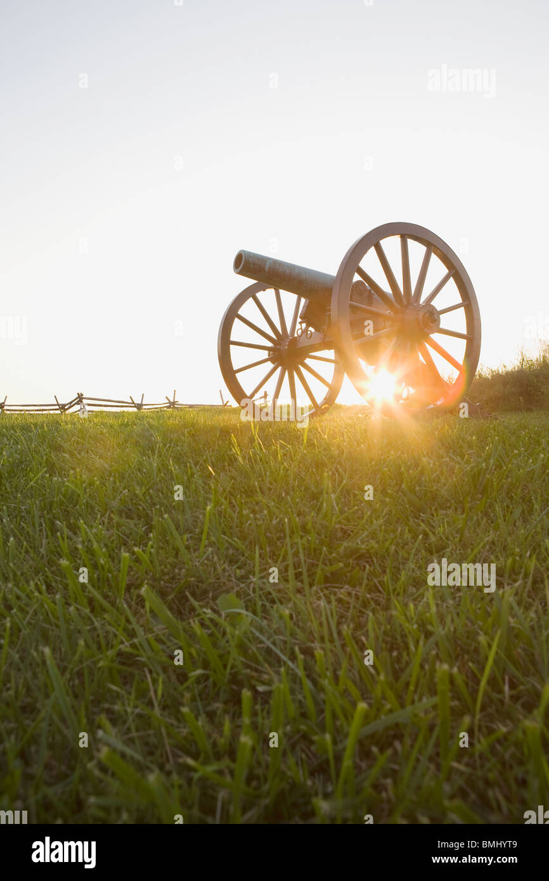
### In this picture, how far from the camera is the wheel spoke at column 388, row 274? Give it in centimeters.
471.6 cm

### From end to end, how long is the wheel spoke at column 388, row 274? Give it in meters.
0.534 m

